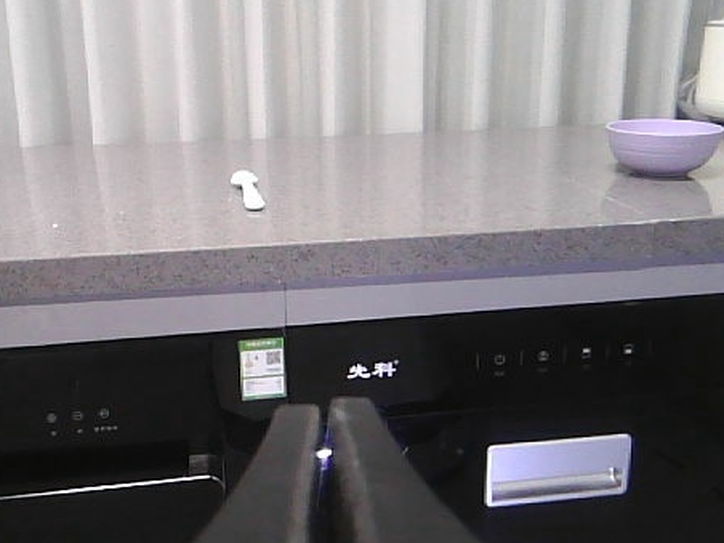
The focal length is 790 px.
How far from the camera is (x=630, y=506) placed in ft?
2.93

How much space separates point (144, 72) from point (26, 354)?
70.8cm

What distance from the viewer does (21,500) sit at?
2.443ft

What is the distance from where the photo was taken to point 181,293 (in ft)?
2.40

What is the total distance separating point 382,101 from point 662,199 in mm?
622

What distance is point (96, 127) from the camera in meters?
1.27

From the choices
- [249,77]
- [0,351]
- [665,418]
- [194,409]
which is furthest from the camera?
[249,77]

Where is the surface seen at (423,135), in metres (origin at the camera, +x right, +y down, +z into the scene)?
(0.106, -0.234, 1.363)

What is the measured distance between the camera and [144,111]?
4.337 feet

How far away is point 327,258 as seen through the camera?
733 millimetres

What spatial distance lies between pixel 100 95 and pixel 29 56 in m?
0.12

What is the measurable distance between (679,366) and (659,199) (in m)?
0.18

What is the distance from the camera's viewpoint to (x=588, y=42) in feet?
4.68

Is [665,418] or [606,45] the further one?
[606,45]

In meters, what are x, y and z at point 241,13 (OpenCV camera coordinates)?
(-0.202, -0.432, 1.312)

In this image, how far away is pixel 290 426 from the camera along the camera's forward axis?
10.6 centimetres

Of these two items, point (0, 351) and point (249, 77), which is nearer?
point (0, 351)

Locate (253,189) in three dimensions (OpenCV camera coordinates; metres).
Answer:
(-0.124, -0.094, 0.903)

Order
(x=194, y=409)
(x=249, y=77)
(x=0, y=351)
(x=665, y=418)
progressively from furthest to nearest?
(x=249, y=77)
(x=665, y=418)
(x=194, y=409)
(x=0, y=351)

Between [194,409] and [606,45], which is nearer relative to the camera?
[194,409]

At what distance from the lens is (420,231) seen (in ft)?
2.49

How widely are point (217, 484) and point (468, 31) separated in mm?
930

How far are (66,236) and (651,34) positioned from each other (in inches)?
44.18
